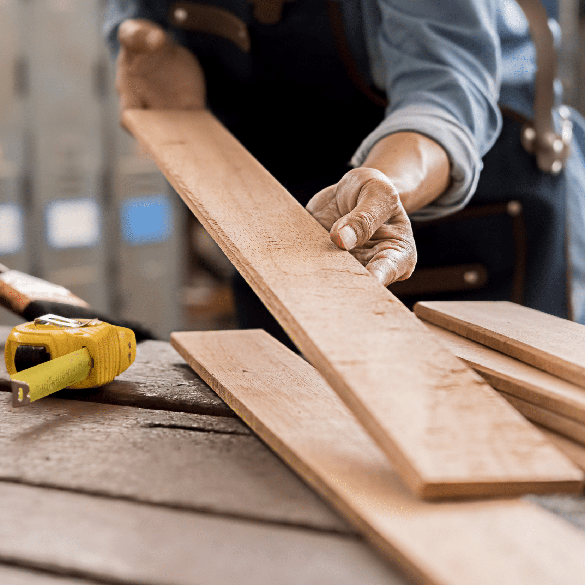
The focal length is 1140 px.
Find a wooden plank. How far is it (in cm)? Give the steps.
Position in the image: (350, 323)
Endpoints: (141, 110), (517, 489)
Span in the image = sqrt((517 - 141)^2 + (489 - 110)^2) = 534 px
True span: about 35.3 cm
Distance from the camera = focal length * true span / span in the image = 1140 * 35.3 / 534 = 75.4 cm
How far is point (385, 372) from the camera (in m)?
0.723
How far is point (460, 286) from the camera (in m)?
1.334
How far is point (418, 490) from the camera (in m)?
0.658
